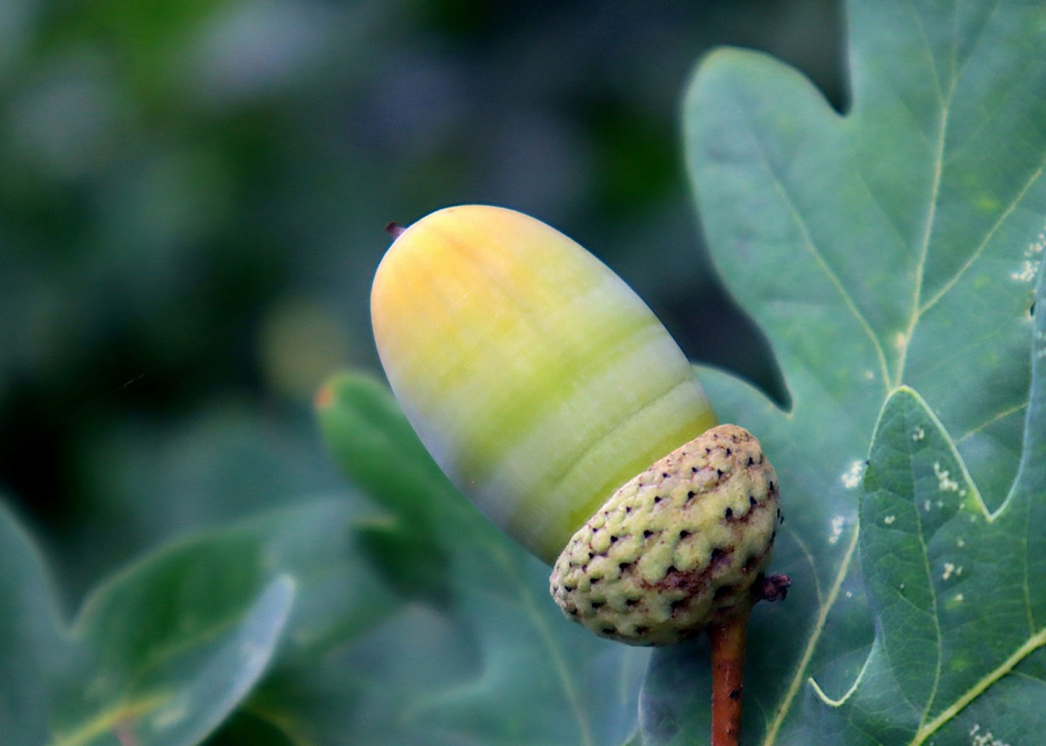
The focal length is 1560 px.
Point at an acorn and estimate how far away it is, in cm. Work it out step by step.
Position in the image: (574, 424)
Edge pixels: (411, 227), (737, 615)
Span in the image = sqrt((737 - 411)^2 + (615 - 227)^2) = 507 px
Physical span ≈ 3.0 cm
Distance = focal length * physical span / span in the image = 1560 * 3.0 / 507 = 9.2 cm
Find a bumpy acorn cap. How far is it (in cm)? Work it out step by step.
Position in the image: (674, 543)
Edge pixels: (582, 623), (768, 462)
Span in the image = sqrt((768 - 582)^2 + (623 - 462)^2) = 246 px
Physical span ≈ 1.4 cm
Distance = focal length * physical span / span in the image = 1560 * 1.4 / 246 = 8.9 cm
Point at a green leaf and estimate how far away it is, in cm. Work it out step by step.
Position in the image: (479, 623)
Edge pixels: (322, 394), (545, 742)
Span in the image = sqrt((545 - 322)^2 + (742 - 394)^2) = 413 px
Physical span ≈ 3.4 cm
Distance = focal length * physical span / span in the image = 1560 * 3.4 / 413 = 12.8 cm
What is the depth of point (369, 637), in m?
0.13
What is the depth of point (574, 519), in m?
0.09
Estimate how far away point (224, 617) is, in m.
0.13
